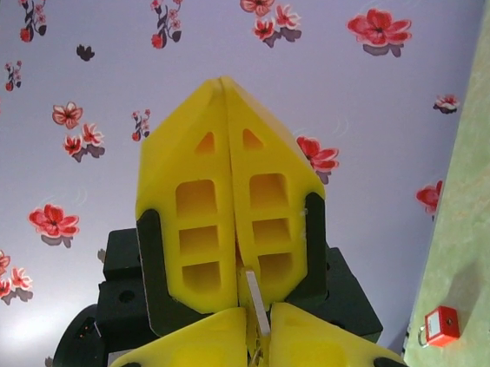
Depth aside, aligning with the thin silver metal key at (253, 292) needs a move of 1 millimeter to the left and 12 millimeters up.
